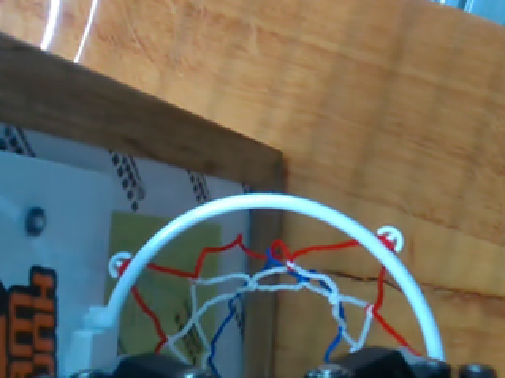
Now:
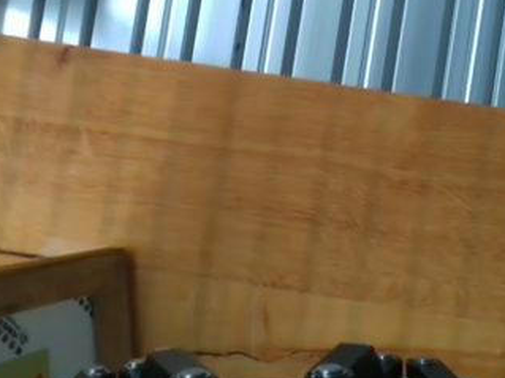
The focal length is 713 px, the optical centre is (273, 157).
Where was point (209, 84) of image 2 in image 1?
[386, 5]
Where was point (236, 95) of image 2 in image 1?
[411, 21]
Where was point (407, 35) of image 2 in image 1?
out of view
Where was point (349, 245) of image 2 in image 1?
[503, 189]
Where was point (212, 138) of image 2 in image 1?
[382, 59]
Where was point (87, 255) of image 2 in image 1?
[261, 143]
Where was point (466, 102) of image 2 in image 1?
out of view
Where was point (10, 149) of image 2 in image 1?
[177, 32]
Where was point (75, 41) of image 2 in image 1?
out of view
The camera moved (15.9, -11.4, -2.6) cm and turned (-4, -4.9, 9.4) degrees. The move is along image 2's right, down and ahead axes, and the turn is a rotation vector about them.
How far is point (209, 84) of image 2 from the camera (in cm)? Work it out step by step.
In image 1: (386, 5)
Lens distortion: small
Corrected for the turn = (386, 5) rotated by (4, 4.9, -9.4) degrees = (420, -73)
Disparity in x = 420 − 209 = 211 px
Pixels from centre = 420 − 273 = 147 px
Depth = (focal length × move right − pixels from centre × move ahead) / disparity = (713 × 15.9 − 147 × (-2.6)) / 211 = (11336.7 − (-382.2)) / 211 = 11718.9 / 211 = 55.5 cm
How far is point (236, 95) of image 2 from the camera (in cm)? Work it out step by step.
In image 1: (411, 21)
Lens distortion: small
Corrected for the turn = (411, 21) rotated by (4, 4.9, -9.4) degrees = (449, -61)
Disparity in x = 449 − 236 = 213 px
Pixels from centre = 449 − 273 = 176 px
Depth = (focal length × move right − pixels from centre × move ahead) / disparity = (713 × 15.9 − 176 × (-2.6)) / 213 = (11336.7 − (-457.6)) / 213 = 11794.3 / 213 = 55.4 cm
